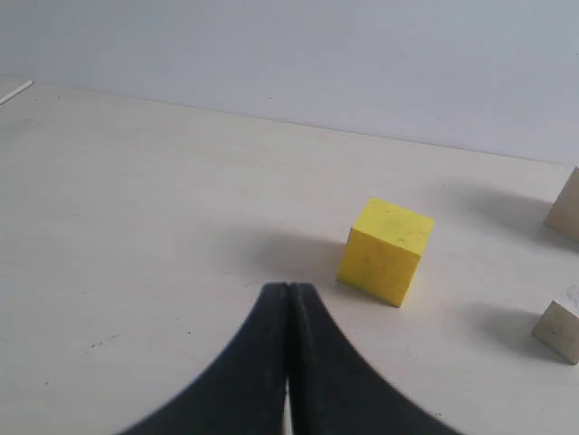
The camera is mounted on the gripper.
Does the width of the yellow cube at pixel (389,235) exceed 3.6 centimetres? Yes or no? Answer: yes
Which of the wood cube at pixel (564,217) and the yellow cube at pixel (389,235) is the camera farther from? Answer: wood cube
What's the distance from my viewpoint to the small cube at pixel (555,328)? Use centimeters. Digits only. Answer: 36.9
